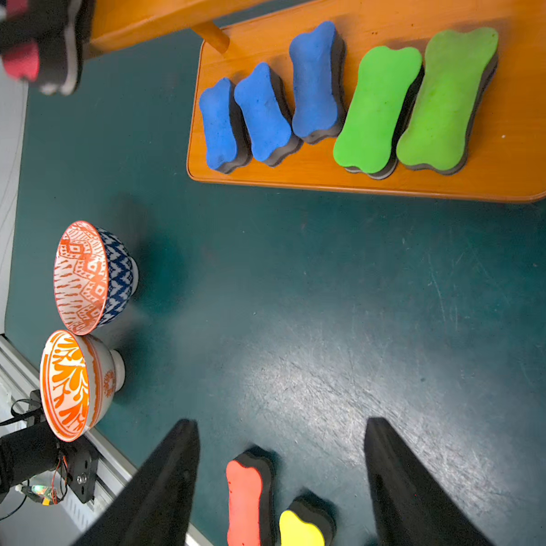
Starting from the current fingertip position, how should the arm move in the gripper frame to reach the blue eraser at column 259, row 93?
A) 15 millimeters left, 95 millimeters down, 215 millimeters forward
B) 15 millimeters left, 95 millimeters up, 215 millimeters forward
B) 15 millimeters left, 95 millimeters up, 215 millimeters forward
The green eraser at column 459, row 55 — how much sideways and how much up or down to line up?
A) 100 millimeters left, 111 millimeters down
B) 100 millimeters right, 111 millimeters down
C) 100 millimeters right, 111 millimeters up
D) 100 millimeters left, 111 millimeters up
C) 100 millimeters right, 111 millimeters up
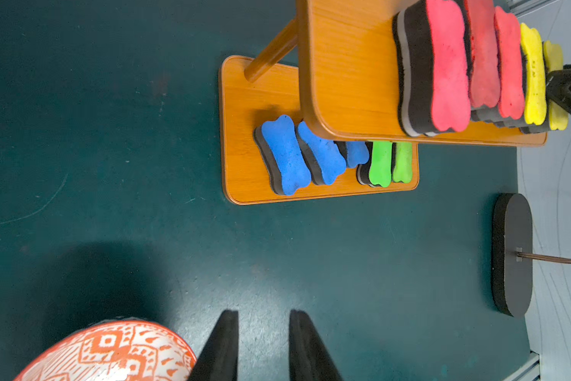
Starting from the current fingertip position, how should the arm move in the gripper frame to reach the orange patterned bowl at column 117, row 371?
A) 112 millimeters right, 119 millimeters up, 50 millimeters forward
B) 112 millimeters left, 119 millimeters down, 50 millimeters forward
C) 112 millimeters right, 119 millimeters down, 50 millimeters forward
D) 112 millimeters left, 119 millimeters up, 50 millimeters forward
B) 112 millimeters left, 119 millimeters down, 50 millimeters forward
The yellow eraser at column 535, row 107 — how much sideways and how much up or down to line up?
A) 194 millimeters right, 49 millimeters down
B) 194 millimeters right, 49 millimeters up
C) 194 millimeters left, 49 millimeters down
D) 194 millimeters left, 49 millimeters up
B) 194 millimeters right, 49 millimeters up
